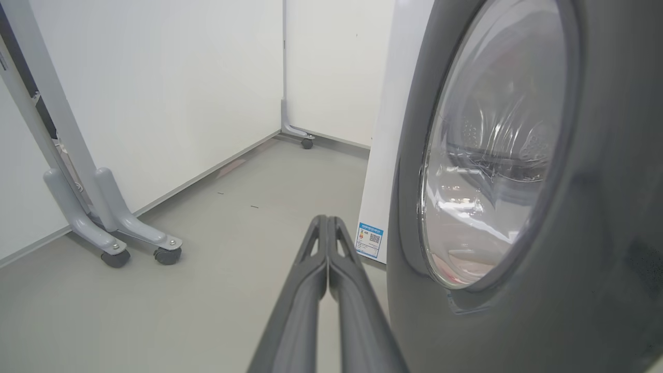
How far off is point (x=275, y=284) from whoever took this picture?
Answer:
About 55.0 cm.
